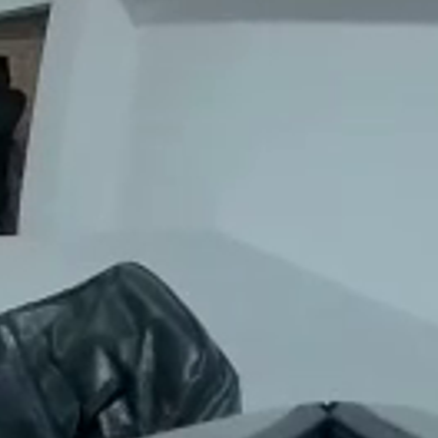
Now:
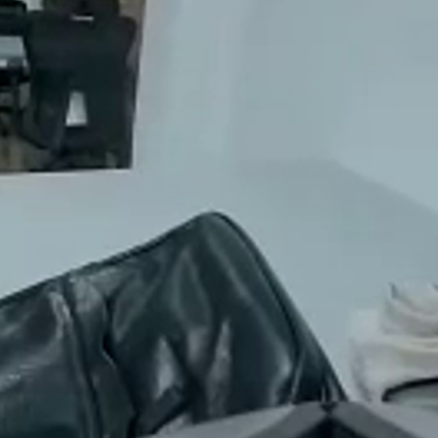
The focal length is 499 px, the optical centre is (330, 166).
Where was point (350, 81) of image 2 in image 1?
[230, 160]
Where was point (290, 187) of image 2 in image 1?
[178, 254]
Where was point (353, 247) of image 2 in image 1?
[236, 301]
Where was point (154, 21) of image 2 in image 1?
[46, 99]
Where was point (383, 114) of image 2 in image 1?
[260, 189]
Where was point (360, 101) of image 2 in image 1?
[239, 178]
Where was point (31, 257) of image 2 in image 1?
out of view
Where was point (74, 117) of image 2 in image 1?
out of view
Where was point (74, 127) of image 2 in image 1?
out of view
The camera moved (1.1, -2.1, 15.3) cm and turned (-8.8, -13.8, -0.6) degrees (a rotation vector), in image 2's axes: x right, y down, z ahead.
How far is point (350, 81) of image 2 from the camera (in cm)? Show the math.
Same point in image 1: (230, 160)
Lens distortion: small
With the camera's turn undone = (230, 160) rotated by (8.8, 13.8, 0.6) degrees = (352, 83)
Disparity in x = 352 - 350 = 2 px, too small to triangulate
Estimated depth ≈ 118.6 cm
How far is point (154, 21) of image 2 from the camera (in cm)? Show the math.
Same point in image 1: (46, 99)
Lens distortion: too large to triangulate
Estimated depth ≈ 171.6 cm
